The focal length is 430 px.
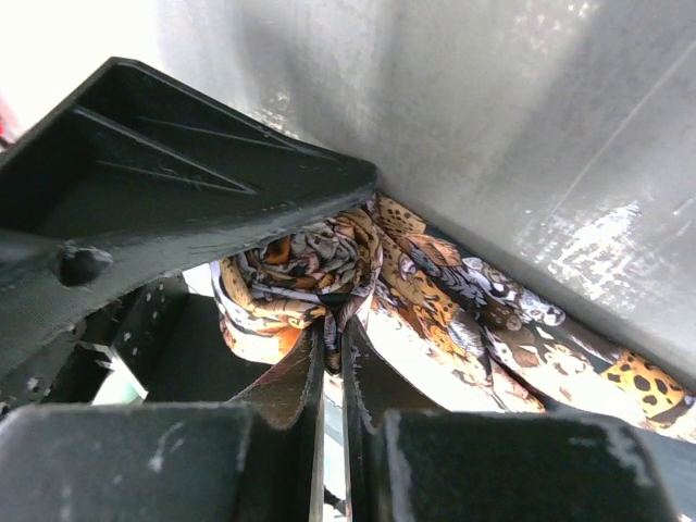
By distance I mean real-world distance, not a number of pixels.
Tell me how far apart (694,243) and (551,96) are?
42 mm

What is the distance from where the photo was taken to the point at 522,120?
3.58 inches

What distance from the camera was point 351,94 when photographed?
11.6 centimetres

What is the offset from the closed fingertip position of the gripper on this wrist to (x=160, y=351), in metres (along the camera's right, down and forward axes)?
(-0.079, 0.018, 0.037)

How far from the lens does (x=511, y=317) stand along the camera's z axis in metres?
0.133

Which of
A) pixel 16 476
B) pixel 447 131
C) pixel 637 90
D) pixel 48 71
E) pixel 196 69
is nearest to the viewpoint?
pixel 16 476

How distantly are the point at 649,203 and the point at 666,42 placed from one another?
31 mm

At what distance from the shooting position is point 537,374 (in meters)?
0.137

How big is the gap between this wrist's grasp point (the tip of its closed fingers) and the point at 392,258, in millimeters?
31

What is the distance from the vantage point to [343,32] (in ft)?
0.342

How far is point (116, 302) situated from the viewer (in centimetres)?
16.0

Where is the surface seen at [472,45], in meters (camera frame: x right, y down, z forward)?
(0.026, -0.045, 0.086)

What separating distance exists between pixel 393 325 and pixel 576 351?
0.075 m

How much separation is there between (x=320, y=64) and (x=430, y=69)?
3.5 cm

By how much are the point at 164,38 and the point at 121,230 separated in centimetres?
9.7

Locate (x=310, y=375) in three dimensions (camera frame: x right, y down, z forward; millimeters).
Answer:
(-8, 24, 91)

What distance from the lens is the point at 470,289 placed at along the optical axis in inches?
5.44

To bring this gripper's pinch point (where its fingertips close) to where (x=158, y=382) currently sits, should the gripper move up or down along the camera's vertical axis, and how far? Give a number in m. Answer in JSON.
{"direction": "down", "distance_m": 0.030}

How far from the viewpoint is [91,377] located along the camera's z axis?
163 mm

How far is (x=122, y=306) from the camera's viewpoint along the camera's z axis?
16.1cm

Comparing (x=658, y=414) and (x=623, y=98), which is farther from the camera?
(x=658, y=414)

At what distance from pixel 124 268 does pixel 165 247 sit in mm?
10

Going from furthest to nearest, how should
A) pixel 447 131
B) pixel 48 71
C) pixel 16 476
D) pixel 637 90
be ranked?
pixel 48 71 → pixel 447 131 → pixel 637 90 → pixel 16 476

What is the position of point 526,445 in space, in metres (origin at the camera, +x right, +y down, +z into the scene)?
(0.014, 0.014, 0.033)

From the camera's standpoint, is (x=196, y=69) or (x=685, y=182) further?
(x=196, y=69)

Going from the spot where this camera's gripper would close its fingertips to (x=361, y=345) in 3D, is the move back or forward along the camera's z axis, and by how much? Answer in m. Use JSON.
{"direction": "back", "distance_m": 0.038}
